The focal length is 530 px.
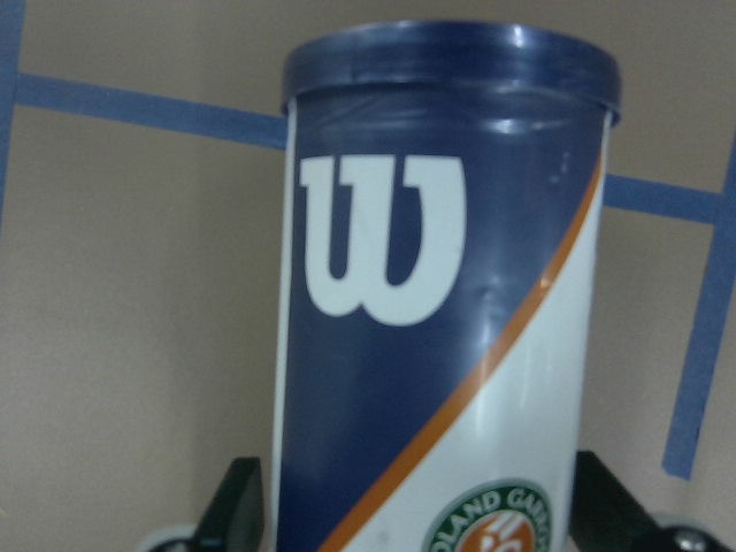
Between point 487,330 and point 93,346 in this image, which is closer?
point 487,330

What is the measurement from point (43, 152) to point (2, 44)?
3.6 cm

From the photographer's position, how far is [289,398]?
0.385 feet

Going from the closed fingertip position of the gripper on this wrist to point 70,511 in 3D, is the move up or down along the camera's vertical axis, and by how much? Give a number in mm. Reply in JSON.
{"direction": "down", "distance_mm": 22}

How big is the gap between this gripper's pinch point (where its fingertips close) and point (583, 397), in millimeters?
62

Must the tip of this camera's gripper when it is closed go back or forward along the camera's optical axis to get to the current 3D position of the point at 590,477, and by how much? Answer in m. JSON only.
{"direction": "back", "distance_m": 0.030}

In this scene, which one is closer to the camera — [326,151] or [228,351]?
[326,151]

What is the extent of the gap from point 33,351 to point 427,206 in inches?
5.95

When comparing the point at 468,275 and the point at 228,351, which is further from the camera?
the point at 228,351

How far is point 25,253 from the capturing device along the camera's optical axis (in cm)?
17.5

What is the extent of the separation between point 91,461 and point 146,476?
0.020m

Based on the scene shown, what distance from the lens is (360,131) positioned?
10.0 centimetres

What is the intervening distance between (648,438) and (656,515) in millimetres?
27

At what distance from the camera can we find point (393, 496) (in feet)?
0.340

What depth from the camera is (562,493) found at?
0.373ft

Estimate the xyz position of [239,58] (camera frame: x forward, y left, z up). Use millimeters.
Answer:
(167, 41, 69)

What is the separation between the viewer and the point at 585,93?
0.098m

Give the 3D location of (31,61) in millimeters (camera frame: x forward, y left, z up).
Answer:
(170, 108, 69)

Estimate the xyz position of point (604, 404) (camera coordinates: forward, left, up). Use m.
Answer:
(0.174, -0.076, -0.041)

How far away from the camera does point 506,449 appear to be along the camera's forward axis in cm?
10.2

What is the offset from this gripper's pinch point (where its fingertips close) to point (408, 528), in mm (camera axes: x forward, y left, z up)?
(-57, 5, 9)

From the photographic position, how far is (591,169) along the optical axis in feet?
0.342

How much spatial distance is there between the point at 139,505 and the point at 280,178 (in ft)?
0.394

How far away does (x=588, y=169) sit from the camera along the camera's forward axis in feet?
0.340

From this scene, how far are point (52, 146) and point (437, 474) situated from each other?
15.7 cm
